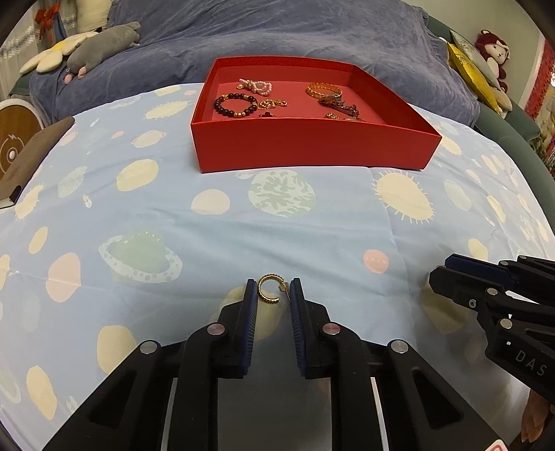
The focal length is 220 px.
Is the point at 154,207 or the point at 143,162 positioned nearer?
the point at 154,207

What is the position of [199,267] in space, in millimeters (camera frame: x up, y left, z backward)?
(-26, 49, -132)

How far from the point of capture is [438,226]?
169mm

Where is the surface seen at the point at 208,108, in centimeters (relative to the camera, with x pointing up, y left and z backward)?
(13.1, 7.6, -21.6)

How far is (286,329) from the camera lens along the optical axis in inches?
4.50

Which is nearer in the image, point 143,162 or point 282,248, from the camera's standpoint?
point 282,248

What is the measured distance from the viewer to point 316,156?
185 millimetres

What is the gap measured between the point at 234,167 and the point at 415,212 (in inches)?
6.53

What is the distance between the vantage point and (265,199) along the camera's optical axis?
0.168 m

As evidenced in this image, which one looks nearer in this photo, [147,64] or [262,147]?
[262,147]

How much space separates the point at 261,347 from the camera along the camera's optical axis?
107 mm

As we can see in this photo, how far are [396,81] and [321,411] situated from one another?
98.8cm

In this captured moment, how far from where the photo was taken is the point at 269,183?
0.582 ft

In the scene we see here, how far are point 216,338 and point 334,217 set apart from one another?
0.122m

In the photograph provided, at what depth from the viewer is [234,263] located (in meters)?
0.136

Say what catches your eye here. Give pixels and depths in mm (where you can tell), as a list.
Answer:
- sheet (238, 224): 153 mm
- book (30, 159)
- gold hoop (269, 289)

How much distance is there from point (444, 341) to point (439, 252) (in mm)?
76

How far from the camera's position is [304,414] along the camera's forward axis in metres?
0.086
